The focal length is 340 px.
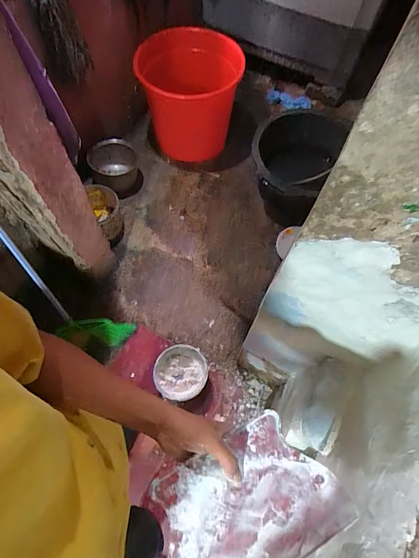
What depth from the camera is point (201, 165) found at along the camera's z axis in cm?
175.7

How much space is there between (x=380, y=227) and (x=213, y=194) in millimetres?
1513

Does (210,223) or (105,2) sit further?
(210,223)

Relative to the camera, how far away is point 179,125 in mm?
1593

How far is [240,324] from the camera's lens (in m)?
1.446

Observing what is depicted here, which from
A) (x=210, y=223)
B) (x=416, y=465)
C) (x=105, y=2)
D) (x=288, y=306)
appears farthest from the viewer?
(x=210, y=223)

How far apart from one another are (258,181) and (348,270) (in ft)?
4.373

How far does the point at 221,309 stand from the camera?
1496mm

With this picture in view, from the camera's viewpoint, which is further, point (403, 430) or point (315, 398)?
point (315, 398)

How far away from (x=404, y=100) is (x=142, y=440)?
4.375 feet

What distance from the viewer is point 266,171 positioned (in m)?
1.615

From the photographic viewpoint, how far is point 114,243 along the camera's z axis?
1.519 m

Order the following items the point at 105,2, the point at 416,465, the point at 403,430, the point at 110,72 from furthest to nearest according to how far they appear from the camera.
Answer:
the point at 110,72 → the point at 105,2 → the point at 403,430 → the point at 416,465

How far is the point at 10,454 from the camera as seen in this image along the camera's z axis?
24.8cm

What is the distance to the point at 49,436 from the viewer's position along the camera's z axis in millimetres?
293

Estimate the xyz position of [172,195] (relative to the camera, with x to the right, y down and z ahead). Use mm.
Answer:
(-198, -451, 1816)

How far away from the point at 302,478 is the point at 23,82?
98.6 centimetres

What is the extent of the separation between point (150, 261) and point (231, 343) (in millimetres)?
545

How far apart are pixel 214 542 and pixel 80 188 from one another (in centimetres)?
96.8

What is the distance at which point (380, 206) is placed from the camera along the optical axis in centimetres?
32.3

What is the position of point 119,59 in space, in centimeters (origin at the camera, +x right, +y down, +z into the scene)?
(-36.3, -89.1, 136.4)

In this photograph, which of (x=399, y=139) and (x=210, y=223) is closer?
(x=399, y=139)

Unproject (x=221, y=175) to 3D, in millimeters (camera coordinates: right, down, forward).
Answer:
(64, -541, 1759)
